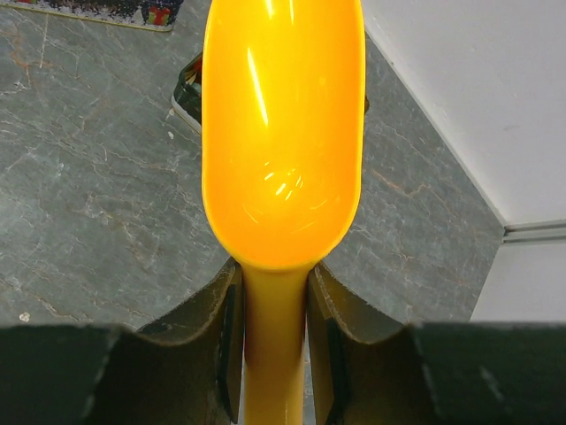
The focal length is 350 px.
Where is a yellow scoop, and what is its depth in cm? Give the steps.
Location: (284, 70)
Opposite edges: (206, 212), (354, 212)
Size in the image = 354 - 206 = 148 px
Actual size ≈ 5.4 cm
Distance from the camera = focal length × actual size / size in the image = 350 × 5.4 / 148 = 12.8 cm
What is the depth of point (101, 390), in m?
0.034
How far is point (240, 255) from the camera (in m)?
0.126
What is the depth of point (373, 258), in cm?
46.3
